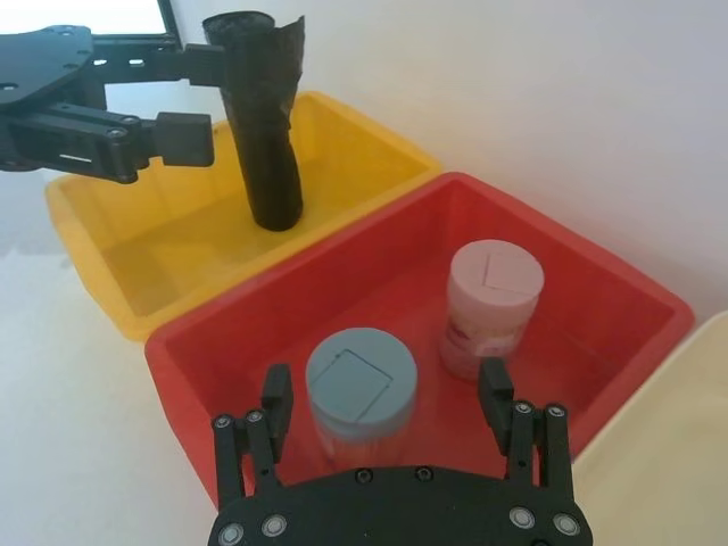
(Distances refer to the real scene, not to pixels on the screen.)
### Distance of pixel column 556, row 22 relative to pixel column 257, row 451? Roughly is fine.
0.32 m

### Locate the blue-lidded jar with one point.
column 361, row 396

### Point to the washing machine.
not in the image

